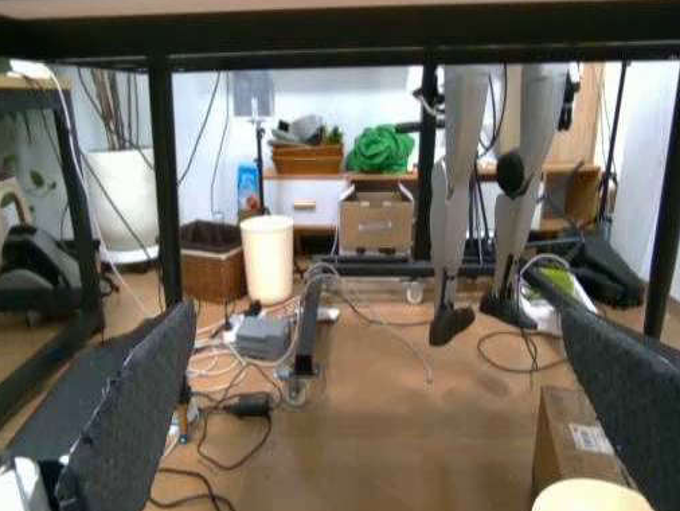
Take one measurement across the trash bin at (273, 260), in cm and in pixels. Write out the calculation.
True span ≈ 21.2 cm
Opposite edges: (245, 260), (292, 260)
Span in pixels = 292 - 245 = 47 px
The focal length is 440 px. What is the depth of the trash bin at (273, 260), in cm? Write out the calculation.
Depth = focal length · true span / span in pixels = 440 · 21.2 / 47 = 198.5 cm
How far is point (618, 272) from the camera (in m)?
1.896
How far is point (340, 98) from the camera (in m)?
2.539
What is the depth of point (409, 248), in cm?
219.3
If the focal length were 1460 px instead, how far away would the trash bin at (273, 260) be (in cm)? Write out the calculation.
Depth = focal length · true span / span in pixels = 1460 · 21.2 / 47 = 658.6 cm
